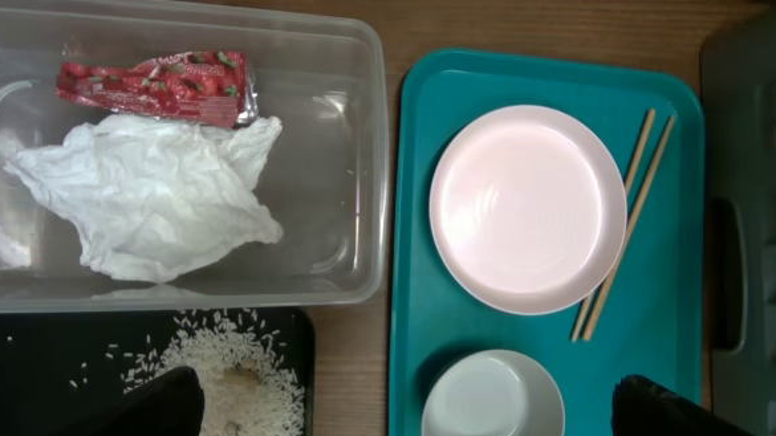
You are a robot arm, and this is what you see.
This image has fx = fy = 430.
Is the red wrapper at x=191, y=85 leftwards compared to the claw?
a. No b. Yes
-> b
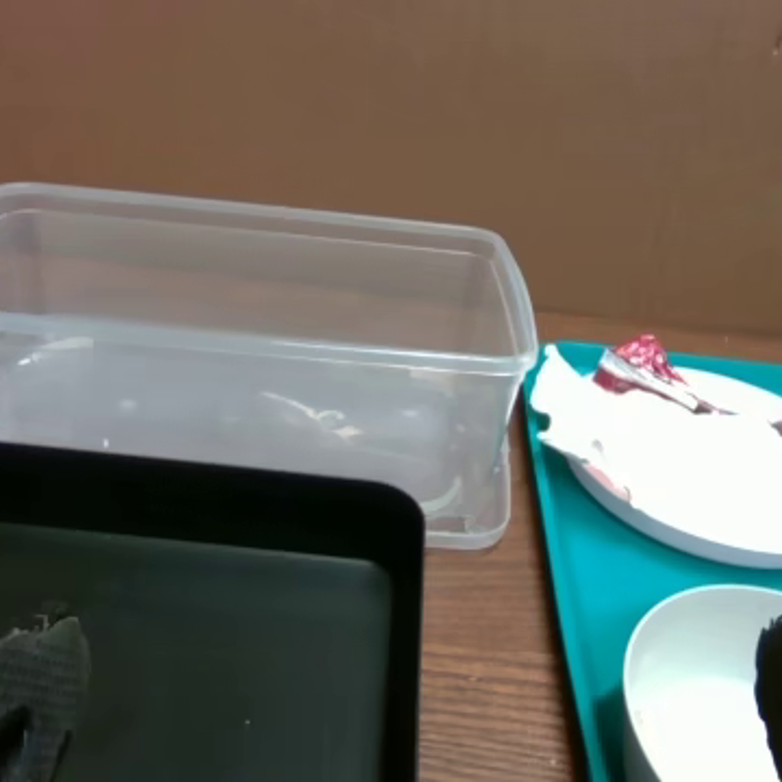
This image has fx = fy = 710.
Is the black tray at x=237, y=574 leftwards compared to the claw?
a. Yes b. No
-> a
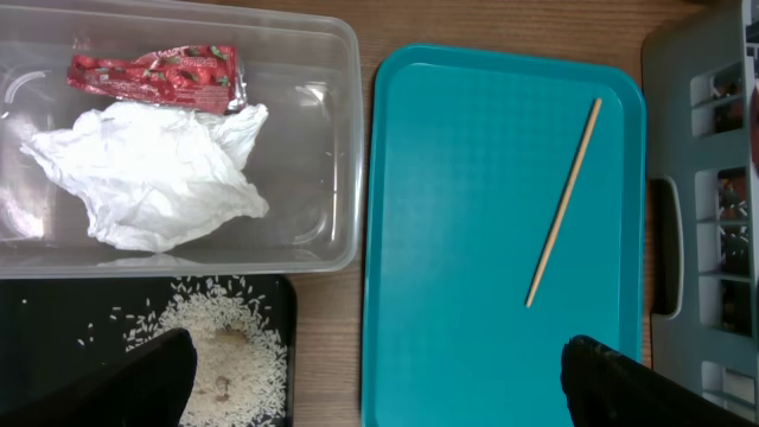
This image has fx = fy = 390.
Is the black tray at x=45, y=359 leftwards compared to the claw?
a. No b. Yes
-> b
